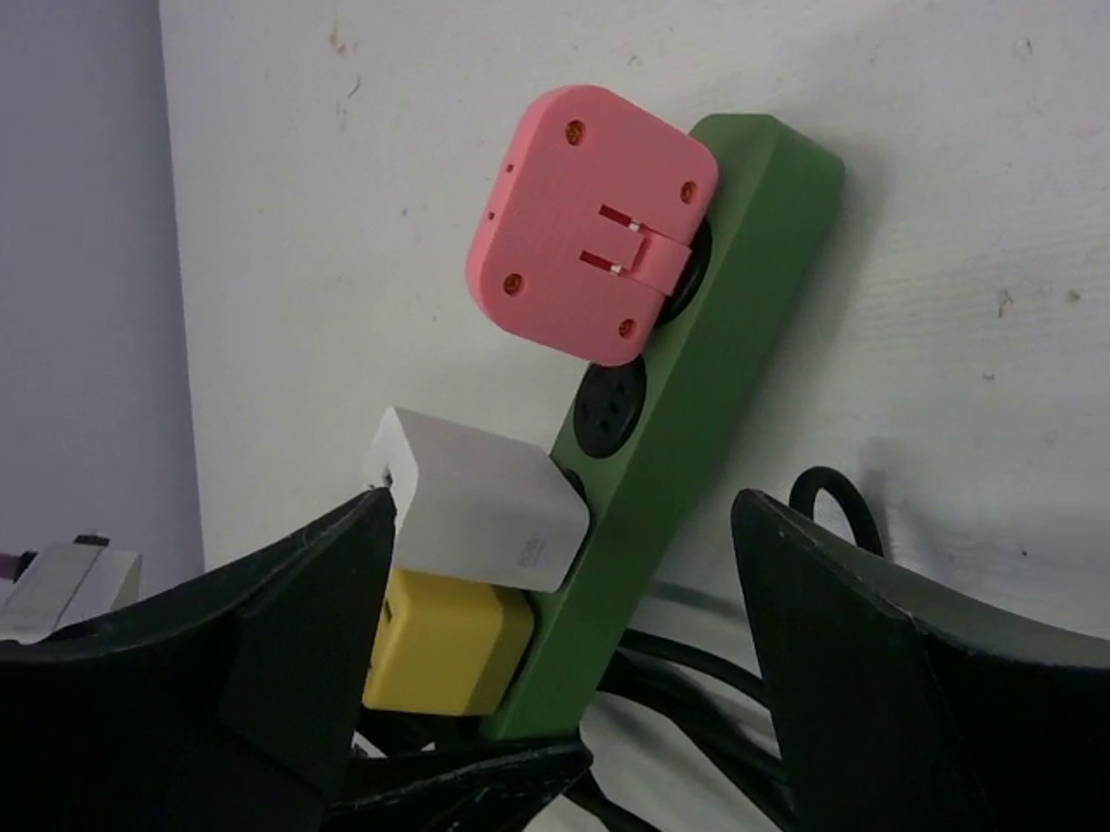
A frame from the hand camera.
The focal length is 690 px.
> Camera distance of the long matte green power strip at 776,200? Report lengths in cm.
18.5 cm
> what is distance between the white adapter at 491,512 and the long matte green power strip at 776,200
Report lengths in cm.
11.5 cm
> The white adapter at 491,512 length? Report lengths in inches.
2.7 in
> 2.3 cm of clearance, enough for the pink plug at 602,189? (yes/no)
no
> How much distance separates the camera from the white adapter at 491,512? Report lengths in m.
0.189 m
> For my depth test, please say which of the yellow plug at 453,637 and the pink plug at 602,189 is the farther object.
the yellow plug
